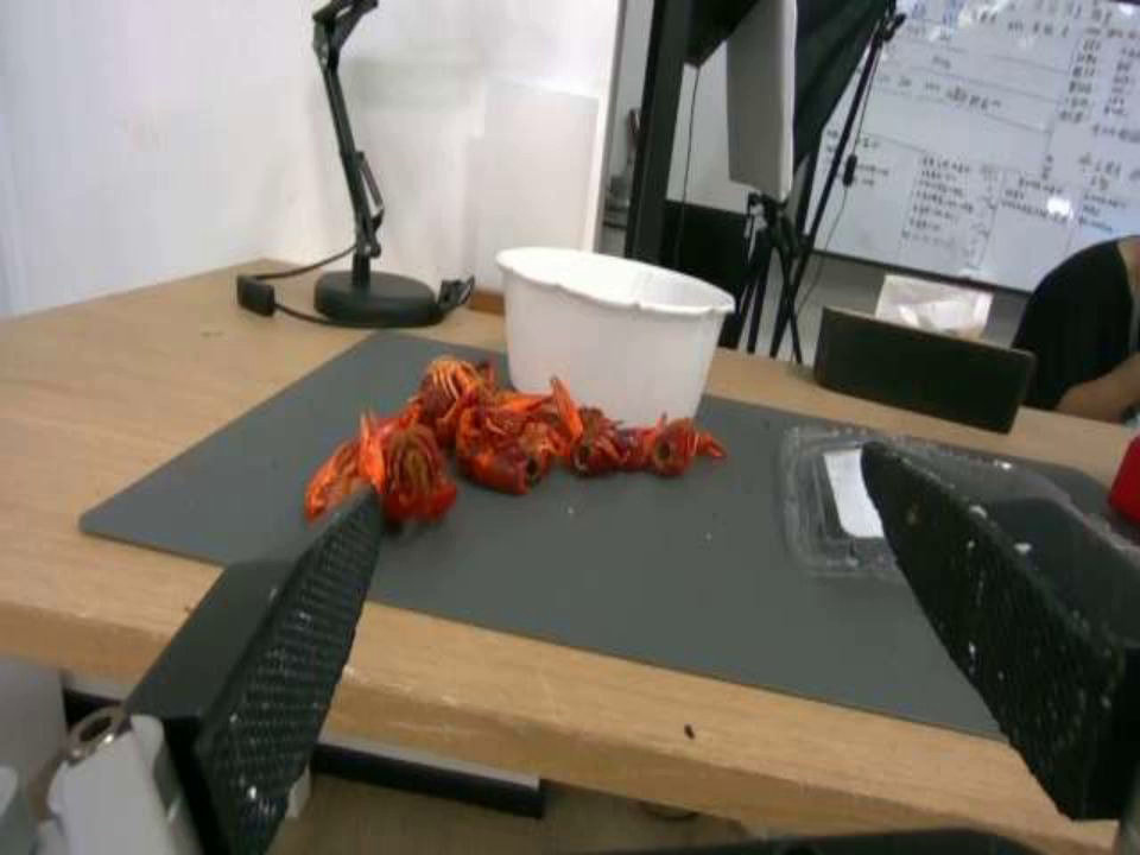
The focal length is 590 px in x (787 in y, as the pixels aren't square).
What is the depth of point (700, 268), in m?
2.664
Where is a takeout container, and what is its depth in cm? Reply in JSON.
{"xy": [627, 330], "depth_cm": 45.7}
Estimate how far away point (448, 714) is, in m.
0.238
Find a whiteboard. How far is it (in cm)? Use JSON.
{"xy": [999, 140], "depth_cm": 232.1}
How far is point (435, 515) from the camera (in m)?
0.330
